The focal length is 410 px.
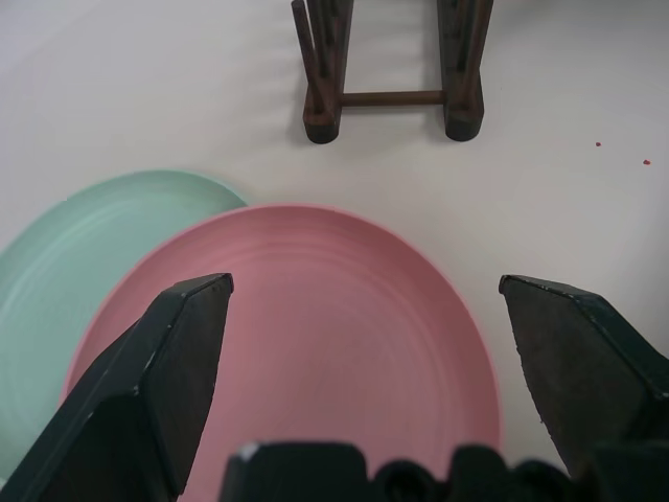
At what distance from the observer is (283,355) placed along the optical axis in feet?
0.70

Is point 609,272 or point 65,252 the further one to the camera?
point 65,252

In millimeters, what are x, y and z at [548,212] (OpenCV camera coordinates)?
(121, -23, 232)

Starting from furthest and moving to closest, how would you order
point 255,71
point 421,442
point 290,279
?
point 255,71 → point 290,279 → point 421,442

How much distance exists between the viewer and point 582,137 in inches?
9.87

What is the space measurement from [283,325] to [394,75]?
19.1 centimetres

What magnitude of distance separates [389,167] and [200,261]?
12.7cm

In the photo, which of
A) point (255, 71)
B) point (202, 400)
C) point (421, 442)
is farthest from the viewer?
point (255, 71)

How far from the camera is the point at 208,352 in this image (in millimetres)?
84

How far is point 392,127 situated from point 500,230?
98 millimetres

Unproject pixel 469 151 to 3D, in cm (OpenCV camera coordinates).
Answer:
(8.4, -6.3, 25.6)

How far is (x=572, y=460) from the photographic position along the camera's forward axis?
7.4 cm

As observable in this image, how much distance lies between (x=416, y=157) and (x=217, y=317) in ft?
0.65

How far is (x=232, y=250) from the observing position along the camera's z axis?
23.2cm

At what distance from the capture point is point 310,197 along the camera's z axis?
0.26 metres

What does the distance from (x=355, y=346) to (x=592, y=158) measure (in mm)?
180

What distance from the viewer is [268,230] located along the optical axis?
0.757 feet

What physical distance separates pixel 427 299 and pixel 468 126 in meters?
0.12

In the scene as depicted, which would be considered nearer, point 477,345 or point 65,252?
point 477,345

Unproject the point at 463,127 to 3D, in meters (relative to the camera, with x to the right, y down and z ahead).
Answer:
(0.081, -0.080, 0.261)

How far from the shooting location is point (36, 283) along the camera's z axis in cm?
25.6

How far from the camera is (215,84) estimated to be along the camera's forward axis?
0.31 m

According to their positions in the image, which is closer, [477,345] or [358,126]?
[477,345]
